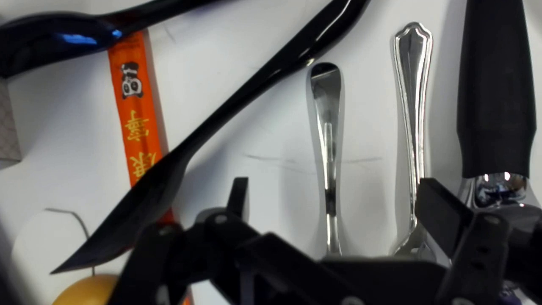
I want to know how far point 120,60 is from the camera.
7.9 inches

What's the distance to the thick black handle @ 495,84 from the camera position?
6.5 inches

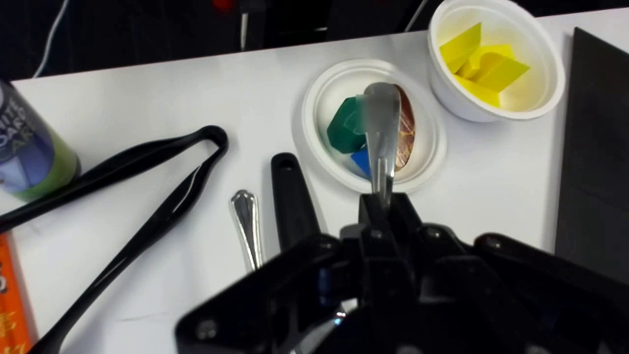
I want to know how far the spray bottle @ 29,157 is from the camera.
8.4 inches

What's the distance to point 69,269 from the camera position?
10.5 inches

